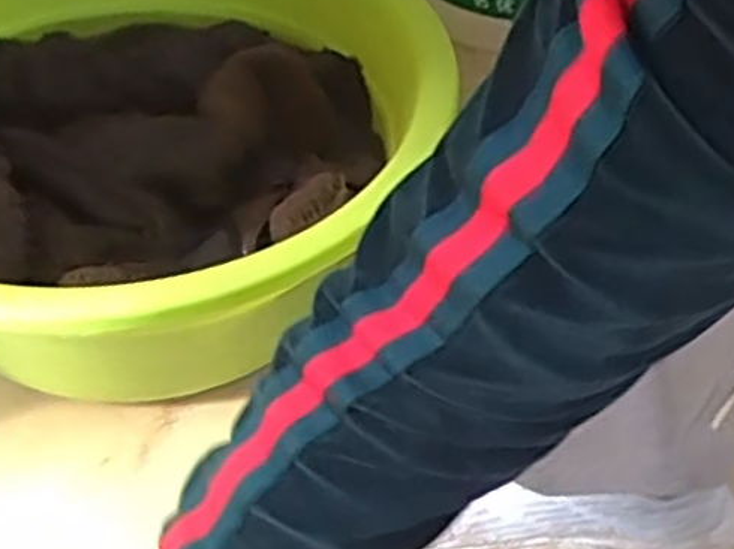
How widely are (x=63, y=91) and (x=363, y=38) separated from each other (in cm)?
24.4

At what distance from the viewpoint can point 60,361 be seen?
24.88 inches

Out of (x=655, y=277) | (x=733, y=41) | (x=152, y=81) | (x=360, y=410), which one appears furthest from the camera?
(x=152, y=81)

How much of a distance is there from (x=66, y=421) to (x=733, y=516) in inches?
18.07

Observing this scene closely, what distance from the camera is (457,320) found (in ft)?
0.99

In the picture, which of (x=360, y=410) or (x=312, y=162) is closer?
(x=360, y=410)

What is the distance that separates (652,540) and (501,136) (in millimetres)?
401

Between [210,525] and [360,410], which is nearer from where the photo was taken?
[360,410]

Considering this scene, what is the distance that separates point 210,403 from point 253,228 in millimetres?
144

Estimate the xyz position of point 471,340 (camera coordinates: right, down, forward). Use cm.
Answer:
(3.3, 2.1, 30.6)

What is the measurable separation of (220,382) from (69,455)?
0.393 ft

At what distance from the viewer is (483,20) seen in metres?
0.99

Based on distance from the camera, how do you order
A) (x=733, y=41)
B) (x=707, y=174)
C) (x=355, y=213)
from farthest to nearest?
(x=355, y=213)
(x=707, y=174)
(x=733, y=41)

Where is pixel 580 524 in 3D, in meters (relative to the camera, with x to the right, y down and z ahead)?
(0.132, 0.155, 0.587)

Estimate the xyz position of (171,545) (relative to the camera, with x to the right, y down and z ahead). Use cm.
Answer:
(-8.4, 11.7, 39.8)

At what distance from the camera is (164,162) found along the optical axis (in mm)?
684

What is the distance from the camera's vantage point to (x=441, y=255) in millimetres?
299

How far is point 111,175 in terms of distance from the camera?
0.68m

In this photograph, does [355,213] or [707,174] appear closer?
[707,174]

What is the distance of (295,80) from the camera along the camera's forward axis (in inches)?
29.43

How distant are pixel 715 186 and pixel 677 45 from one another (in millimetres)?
37

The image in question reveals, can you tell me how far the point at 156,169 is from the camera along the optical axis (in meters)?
0.68

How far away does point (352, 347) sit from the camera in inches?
13.15
